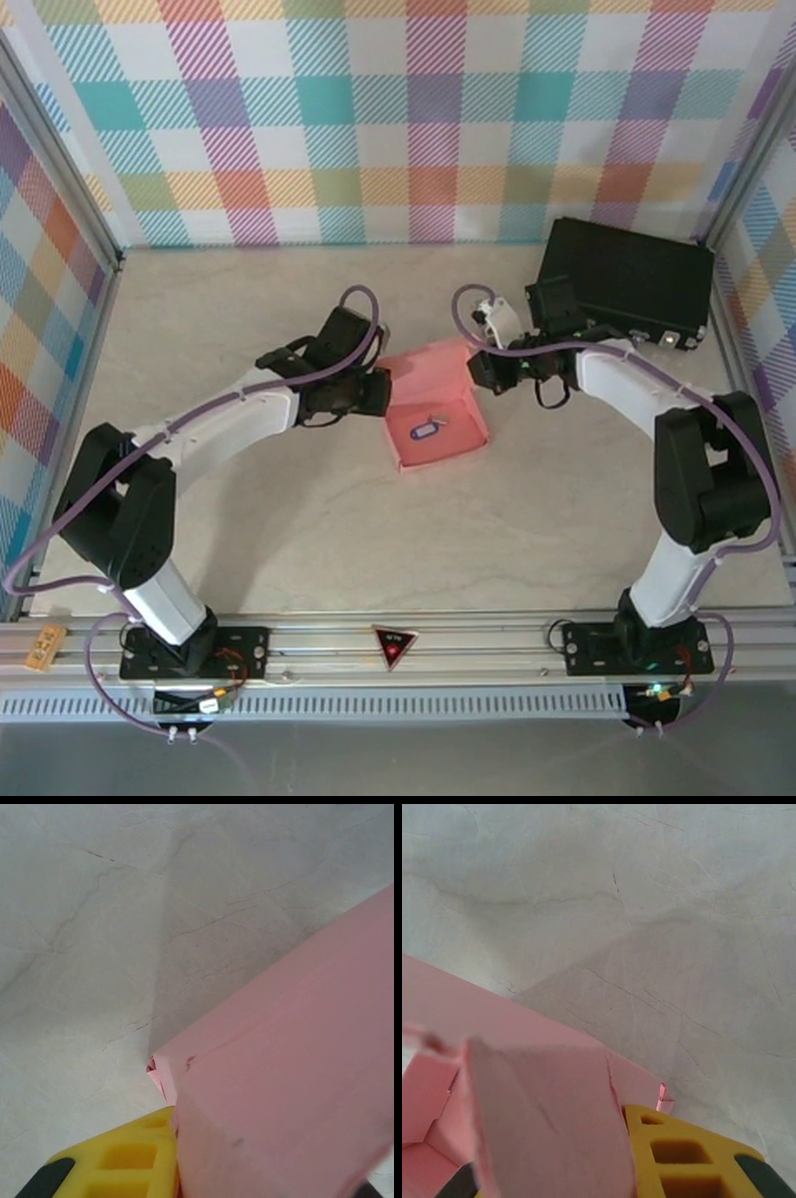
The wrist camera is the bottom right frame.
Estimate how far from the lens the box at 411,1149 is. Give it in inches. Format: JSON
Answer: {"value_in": 8.0}
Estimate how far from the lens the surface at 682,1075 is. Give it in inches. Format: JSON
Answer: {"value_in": 7.4}
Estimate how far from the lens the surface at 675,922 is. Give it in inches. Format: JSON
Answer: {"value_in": 8.6}
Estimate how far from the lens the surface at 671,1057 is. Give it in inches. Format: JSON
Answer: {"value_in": 7.6}
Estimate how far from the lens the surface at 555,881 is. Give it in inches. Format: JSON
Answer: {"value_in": 10.3}
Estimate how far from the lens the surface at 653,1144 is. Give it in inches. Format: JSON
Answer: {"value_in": 2.7}
